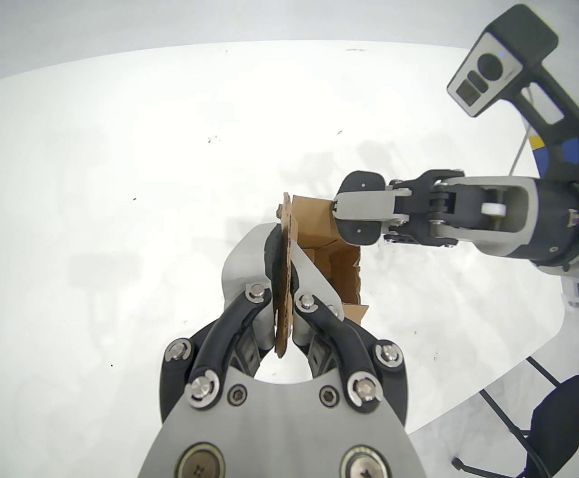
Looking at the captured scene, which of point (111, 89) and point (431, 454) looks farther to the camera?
point (431, 454)

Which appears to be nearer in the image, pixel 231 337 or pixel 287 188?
pixel 231 337

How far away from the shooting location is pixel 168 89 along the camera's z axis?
0.835ft

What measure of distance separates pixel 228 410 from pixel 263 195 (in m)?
0.241

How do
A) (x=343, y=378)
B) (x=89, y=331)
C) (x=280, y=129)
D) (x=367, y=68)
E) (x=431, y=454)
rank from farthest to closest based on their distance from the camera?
(x=431, y=454) → (x=367, y=68) → (x=280, y=129) → (x=89, y=331) → (x=343, y=378)

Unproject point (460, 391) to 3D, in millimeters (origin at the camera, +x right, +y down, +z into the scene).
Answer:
(283, 232, 318)

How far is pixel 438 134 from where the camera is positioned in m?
0.340

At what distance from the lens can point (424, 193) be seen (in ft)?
0.437

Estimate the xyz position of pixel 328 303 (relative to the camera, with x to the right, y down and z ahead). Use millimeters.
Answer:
(20, 25, 92)

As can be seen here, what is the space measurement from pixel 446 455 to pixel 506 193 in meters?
1.751

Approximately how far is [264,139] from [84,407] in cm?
37.1

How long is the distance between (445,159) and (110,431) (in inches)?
22.89

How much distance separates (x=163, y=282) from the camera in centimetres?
23.9

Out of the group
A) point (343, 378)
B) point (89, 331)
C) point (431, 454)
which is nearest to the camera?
point (343, 378)

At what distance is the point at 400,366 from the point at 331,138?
0.297 meters

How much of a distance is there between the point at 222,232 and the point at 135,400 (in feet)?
0.683

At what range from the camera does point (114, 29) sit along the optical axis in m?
0.230

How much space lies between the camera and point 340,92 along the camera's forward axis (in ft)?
1.005

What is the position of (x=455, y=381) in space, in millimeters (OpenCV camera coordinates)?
(272, 214, 318)

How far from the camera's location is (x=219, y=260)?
25.4 cm

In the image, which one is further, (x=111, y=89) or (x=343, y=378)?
(x=111, y=89)

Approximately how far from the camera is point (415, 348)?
306 millimetres

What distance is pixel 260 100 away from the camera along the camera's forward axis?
28.0cm
